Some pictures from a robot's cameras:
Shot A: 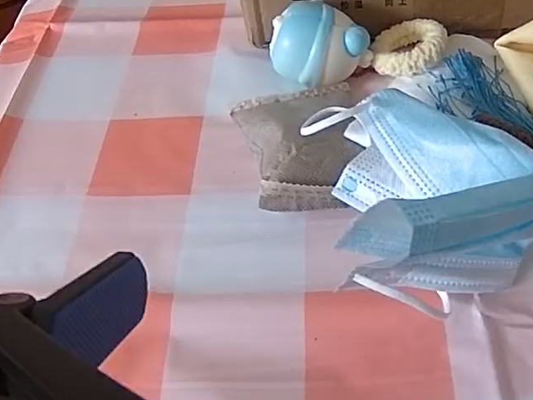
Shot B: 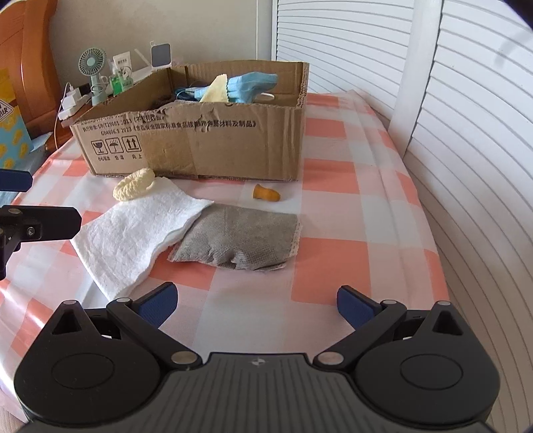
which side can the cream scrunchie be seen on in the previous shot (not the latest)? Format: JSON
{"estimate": "right"}
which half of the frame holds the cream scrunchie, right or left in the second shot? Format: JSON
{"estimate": "left"}
